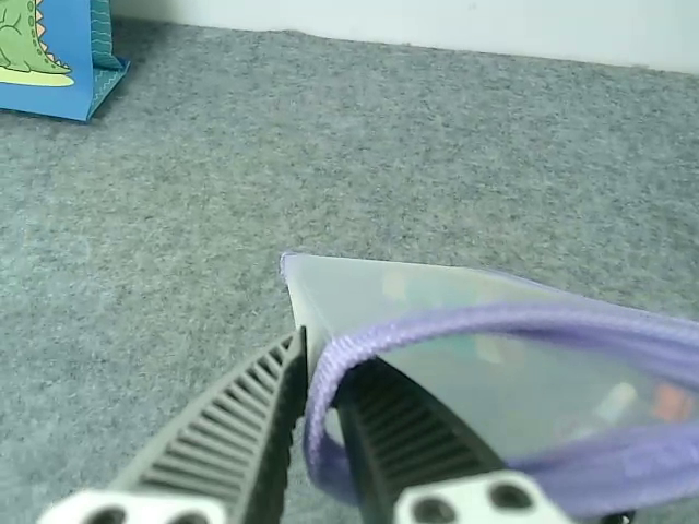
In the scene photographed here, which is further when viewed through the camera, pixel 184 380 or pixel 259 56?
pixel 259 56

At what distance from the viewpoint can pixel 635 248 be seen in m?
0.334

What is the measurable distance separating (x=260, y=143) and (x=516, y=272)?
20.7cm

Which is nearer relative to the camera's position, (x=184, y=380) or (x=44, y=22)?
(x=184, y=380)

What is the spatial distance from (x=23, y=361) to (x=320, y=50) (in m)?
0.335

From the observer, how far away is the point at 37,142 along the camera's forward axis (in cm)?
36.5

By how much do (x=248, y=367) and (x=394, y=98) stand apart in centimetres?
34.1

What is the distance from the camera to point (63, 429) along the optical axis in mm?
253

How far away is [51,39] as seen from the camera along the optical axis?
13.91 inches

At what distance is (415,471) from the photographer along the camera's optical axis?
8.5 cm

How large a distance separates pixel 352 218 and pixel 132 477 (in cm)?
26.5

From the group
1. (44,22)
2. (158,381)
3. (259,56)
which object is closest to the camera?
(158,381)

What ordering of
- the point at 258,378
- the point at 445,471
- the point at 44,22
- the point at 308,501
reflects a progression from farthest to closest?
1. the point at 44,22
2. the point at 308,501
3. the point at 258,378
4. the point at 445,471

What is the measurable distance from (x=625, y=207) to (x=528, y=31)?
190mm

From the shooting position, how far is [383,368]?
0.117m

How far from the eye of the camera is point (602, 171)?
0.373 m

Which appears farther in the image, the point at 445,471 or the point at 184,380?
the point at 184,380

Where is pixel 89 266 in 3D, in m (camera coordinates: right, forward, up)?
(-0.160, 0.307, -0.003)

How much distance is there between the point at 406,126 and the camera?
0.392 meters

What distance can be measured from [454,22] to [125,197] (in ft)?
1.032

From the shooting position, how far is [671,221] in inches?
13.73

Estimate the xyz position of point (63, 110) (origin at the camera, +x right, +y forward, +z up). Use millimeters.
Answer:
(-210, 367, 113)

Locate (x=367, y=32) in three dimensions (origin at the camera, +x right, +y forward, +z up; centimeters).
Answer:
(1.9, 45.2, 21.0)
